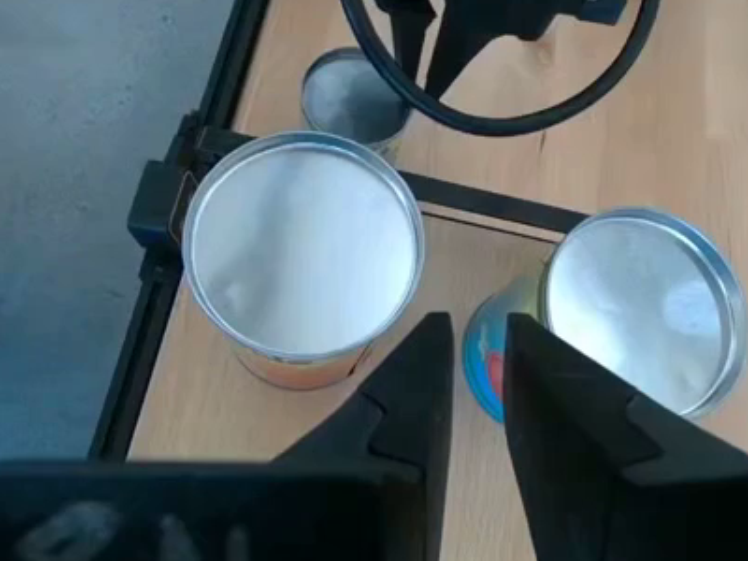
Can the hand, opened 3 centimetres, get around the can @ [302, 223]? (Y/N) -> N
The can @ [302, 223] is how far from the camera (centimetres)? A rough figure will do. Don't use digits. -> Eighteen centimetres
